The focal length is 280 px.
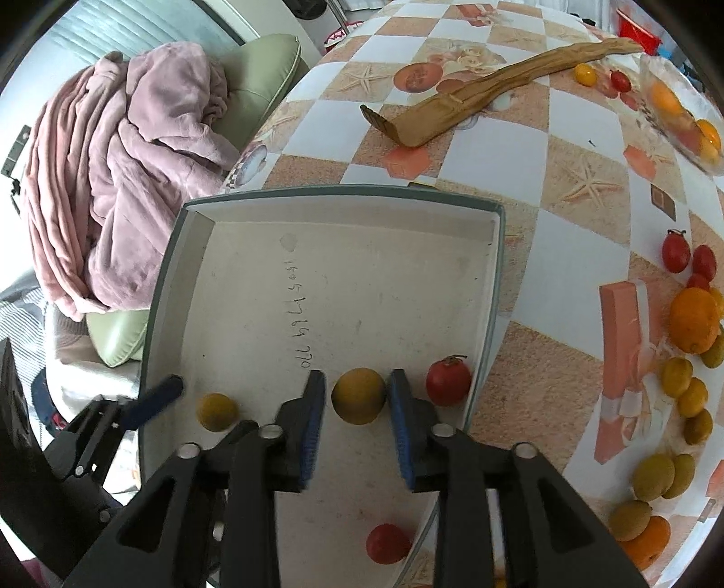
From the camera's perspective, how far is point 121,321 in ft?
1.534

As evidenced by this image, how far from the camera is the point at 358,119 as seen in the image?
17.9 cm

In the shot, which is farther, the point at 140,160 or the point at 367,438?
the point at 140,160

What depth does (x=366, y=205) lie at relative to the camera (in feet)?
0.427

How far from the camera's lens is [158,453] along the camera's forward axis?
17.2cm

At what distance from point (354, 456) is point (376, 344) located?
6.0 centimetres

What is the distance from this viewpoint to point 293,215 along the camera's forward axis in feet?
0.527

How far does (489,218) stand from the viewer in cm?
10.5

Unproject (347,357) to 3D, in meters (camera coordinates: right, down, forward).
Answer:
(-0.004, 0.025, 0.141)

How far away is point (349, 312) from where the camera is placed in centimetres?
14.5

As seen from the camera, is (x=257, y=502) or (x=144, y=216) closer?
(x=257, y=502)

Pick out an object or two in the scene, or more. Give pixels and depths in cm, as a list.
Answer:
- wooden back scratcher (489,97): 13.9 cm

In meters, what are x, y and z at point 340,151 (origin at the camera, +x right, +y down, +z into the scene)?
(-0.010, -0.114, 0.178)

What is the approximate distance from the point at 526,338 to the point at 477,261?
0.149 feet

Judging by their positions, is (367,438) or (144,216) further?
(144,216)

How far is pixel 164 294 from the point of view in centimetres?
17.5

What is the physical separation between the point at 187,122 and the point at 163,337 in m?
0.386

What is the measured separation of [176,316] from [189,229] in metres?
0.069
